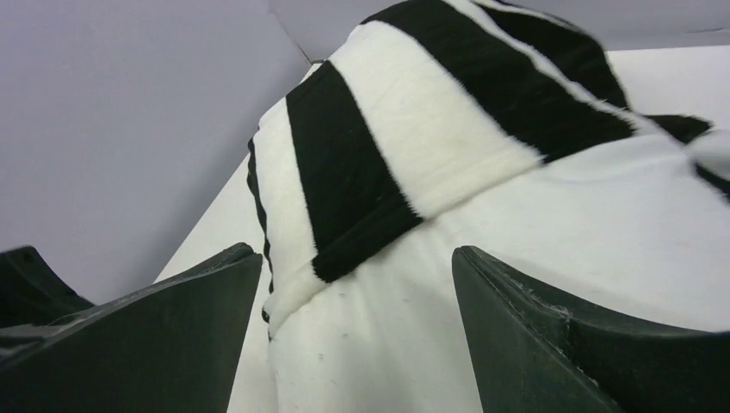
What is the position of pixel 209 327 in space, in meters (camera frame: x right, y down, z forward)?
(-0.042, 0.033, 0.100)

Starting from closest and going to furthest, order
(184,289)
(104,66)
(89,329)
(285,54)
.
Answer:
(89,329)
(184,289)
(104,66)
(285,54)

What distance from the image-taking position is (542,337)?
0.078 meters

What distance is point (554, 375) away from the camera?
7.3cm

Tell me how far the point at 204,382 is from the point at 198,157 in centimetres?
64.9

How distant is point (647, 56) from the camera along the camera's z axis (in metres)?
0.387

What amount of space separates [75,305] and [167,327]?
0.599ft

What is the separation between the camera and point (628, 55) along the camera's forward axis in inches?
15.71

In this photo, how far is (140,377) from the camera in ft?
0.226

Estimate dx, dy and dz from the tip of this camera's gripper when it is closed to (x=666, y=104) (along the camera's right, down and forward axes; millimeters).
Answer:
(287, -115, 203)

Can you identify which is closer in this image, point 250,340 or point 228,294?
point 228,294

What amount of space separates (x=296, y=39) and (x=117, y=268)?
0.538m

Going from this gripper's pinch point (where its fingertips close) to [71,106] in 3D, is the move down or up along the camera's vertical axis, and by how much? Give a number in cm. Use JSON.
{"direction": "up", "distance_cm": 16.0}

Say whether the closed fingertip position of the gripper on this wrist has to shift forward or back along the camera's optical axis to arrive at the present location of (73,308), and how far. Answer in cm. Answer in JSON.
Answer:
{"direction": "forward", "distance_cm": 5.7}

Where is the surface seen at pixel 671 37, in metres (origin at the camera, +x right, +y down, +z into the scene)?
(0.321, -0.178, 0.392)

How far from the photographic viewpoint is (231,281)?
4.59 inches

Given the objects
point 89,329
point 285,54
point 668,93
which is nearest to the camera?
point 89,329

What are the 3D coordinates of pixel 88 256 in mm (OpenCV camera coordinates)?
(-442, 80, 587)

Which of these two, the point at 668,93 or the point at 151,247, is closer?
the point at 668,93

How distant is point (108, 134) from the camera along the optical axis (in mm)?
564

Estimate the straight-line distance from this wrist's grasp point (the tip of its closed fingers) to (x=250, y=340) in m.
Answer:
0.324

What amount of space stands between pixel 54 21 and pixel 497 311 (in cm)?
65.0

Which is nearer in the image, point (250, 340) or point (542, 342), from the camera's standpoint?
point (542, 342)

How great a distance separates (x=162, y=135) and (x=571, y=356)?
2.251ft

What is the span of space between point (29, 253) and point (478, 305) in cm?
25.1

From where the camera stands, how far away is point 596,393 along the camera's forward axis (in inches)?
2.44

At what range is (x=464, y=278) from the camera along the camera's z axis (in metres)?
0.133
